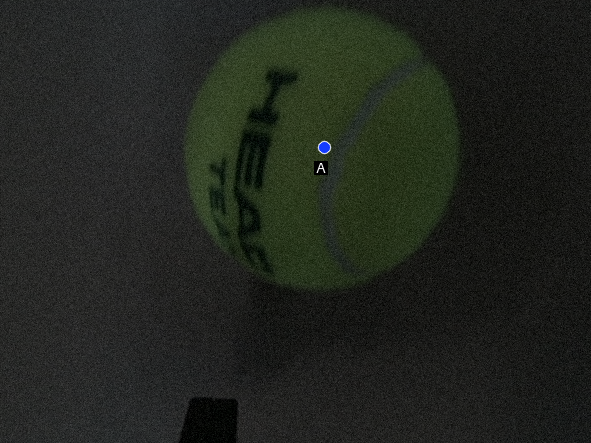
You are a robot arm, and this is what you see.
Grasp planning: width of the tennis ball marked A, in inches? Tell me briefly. The tennis ball marked A is approximately 2.7 inches in width.
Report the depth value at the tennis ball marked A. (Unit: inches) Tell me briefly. From the viewpoint of this photo, the tennis ball marked A is 4.4 inches away.
